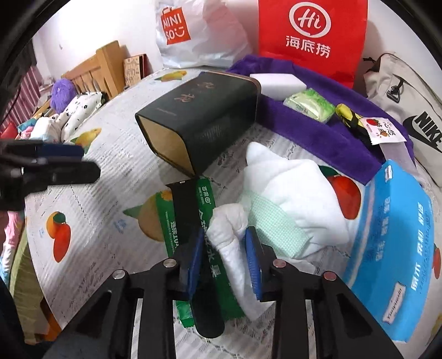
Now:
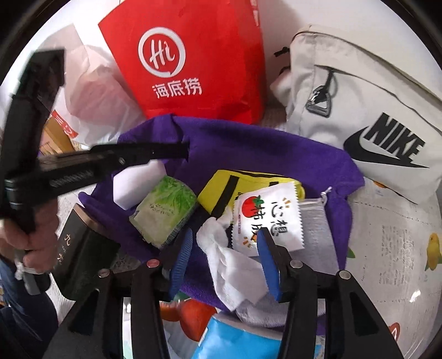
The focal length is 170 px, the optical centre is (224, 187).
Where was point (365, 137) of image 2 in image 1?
[415, 121]
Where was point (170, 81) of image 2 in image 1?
[306, 39]
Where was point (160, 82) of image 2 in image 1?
[297, 36]
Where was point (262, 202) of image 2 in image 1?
[378, 121]
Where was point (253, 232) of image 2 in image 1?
[380, 131]
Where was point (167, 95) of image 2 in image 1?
[297, 47]
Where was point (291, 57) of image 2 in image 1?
[380, 65]
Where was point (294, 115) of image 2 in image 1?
[377, 96]
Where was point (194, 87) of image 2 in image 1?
[323, 51]
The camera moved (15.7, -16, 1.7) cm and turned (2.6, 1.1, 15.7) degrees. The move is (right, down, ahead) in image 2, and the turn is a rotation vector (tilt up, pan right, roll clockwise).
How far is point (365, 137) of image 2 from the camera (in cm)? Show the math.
Same point in image 1: (415, 121)
Lens distortion: too large to triangulate
Depth by eye ≈ 14.1 cm
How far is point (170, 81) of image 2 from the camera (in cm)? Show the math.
Same point in image 1: (306, 39)
Lens distortion: too large to triangulate
Depth by eye ≈ 21.0 cm
